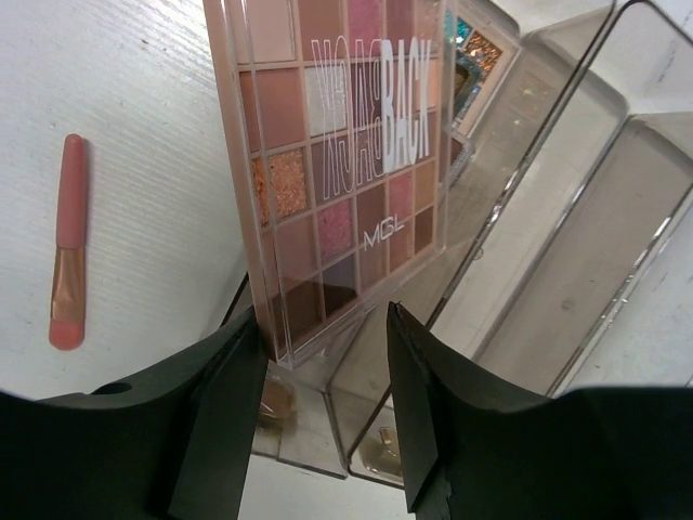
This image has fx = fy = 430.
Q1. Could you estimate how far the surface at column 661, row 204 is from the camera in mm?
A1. 260

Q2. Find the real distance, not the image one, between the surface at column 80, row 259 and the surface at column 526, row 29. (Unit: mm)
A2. 244

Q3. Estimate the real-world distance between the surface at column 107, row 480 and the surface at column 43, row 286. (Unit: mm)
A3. 190

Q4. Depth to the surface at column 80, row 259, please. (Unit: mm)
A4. 199

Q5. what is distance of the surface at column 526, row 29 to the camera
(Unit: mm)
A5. 208

